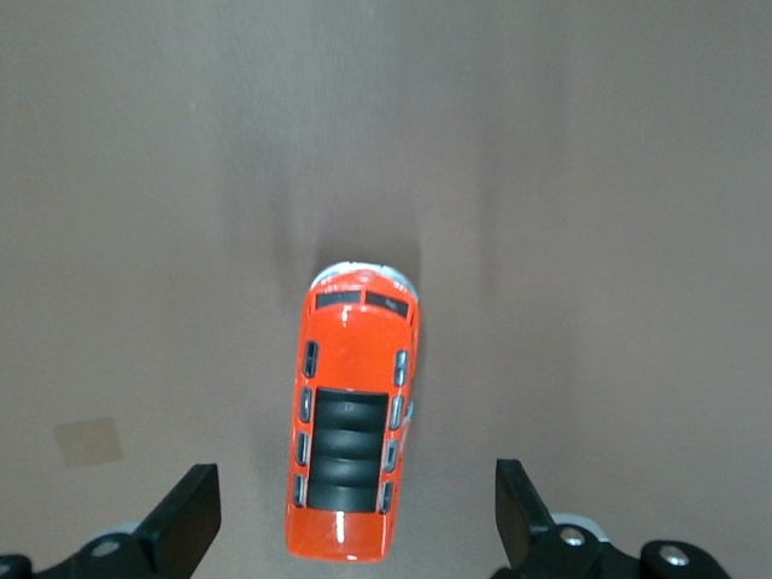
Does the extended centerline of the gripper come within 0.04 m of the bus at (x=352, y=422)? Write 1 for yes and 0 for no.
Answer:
1
